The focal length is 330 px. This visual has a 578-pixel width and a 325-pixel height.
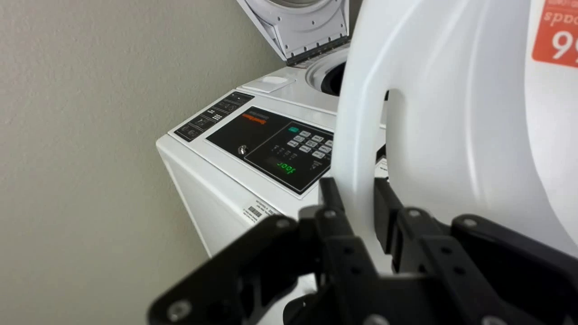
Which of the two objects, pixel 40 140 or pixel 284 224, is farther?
pixel 40 140

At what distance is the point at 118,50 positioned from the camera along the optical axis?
29.68 inches

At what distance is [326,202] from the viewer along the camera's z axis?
0.141 m

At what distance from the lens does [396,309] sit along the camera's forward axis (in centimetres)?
7.7

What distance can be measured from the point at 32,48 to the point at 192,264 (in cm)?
71.6

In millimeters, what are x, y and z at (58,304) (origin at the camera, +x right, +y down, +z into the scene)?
(-606, 369, 865)

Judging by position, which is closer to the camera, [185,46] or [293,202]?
[293,202]

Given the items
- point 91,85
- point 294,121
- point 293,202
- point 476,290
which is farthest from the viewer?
point 91,85

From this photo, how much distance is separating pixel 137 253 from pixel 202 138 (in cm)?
47.9

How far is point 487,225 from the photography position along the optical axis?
0.386ft

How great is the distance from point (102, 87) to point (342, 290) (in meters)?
0.838

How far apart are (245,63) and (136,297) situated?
763 mm

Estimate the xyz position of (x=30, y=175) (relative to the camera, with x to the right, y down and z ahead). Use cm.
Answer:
(-57.3, 2.7, 72.9)

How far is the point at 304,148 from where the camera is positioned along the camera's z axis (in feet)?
1.752

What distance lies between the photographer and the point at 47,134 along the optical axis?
0.723 m

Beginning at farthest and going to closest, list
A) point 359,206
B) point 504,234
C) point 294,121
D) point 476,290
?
point 294,121 > point 359,206 > point 504,234 > point 476,290

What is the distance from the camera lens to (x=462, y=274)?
8.8cm

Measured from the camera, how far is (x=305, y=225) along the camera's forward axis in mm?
127

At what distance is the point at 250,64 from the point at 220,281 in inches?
36.35

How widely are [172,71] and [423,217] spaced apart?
83.1 centimetres

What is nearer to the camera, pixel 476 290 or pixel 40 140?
pixel 476 290

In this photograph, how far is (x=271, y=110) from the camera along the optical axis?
67.3 cm

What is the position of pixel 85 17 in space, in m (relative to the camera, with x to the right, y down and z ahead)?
(-0.433, -0.306, 0.698)
